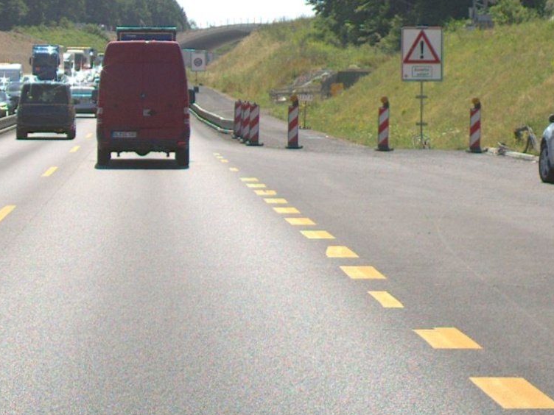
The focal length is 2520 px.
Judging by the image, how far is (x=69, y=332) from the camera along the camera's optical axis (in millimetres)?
16435

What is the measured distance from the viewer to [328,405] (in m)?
12.8

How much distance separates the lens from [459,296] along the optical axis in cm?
1974

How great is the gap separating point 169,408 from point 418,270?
10.1m

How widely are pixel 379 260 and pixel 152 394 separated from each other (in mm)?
10764

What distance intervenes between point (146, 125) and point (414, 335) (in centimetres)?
3545

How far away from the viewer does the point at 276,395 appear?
1319cm

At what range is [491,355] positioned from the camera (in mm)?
15364

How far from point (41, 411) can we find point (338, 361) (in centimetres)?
313

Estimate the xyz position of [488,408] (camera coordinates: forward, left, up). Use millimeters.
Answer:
(12718, -1057, -1001)

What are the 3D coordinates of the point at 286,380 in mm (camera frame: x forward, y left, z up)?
(13820, -54, -935)

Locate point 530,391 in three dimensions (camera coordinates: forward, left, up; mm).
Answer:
(13465, -1339, -969)

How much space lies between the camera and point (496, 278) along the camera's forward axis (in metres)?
21.5

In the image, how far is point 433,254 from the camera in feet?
82.0

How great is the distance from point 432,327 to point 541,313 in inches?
60.4

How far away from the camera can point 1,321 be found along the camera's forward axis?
56.2ft

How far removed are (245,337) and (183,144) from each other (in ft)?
116

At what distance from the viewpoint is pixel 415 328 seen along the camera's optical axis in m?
16.9
